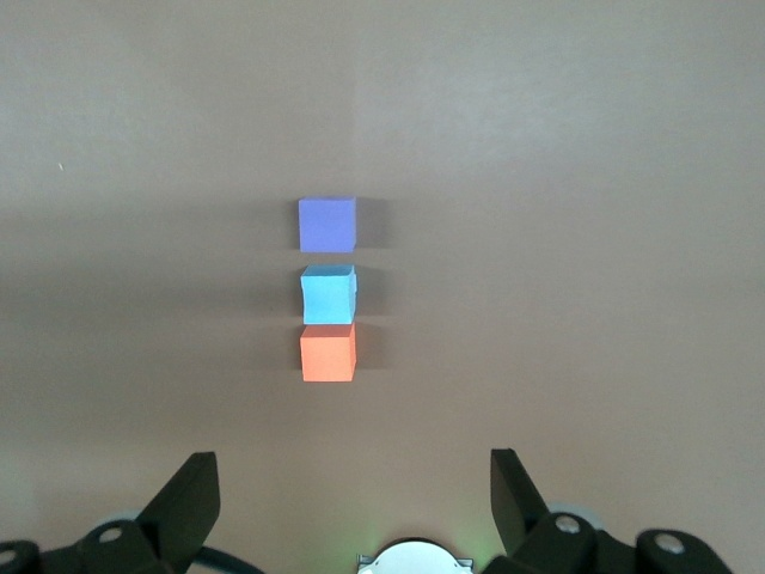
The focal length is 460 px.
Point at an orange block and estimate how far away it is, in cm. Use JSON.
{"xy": [328, 346], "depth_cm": 57.1}
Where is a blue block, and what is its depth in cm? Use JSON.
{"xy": [328, 284], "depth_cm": 56.0}
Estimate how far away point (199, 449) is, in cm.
69.2
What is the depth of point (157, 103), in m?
0.550
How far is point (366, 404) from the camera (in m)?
0.660
